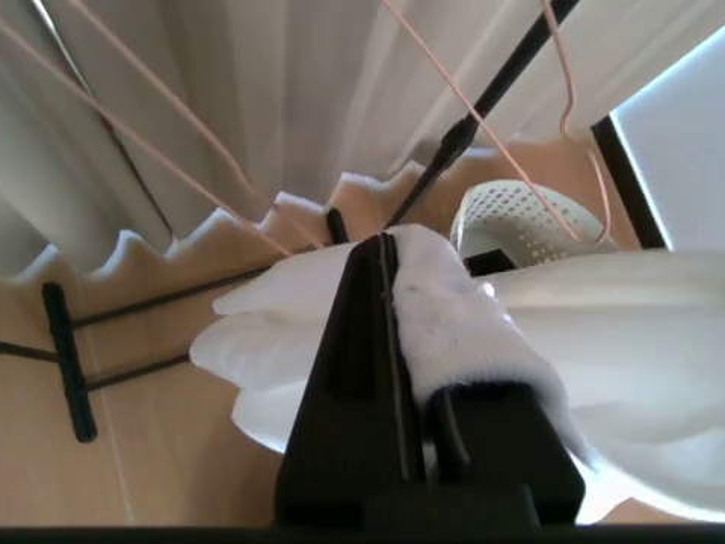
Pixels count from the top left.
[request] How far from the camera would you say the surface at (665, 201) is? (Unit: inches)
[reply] Roughly 59.7in from the viewpoint.
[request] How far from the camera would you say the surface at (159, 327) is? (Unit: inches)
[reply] Roughly 50.6in from the viewpoint.
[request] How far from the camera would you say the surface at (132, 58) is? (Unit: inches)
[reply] Roughly 26.0in from the viewpoint.
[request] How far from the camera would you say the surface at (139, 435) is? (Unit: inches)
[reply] Roughly 47.6in from the viewpoint.
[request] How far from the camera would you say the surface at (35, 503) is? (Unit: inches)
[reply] Roughly 44.5in from the viewpoint.
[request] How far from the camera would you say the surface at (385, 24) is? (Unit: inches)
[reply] Roughly 31.9in from the viewpoint.
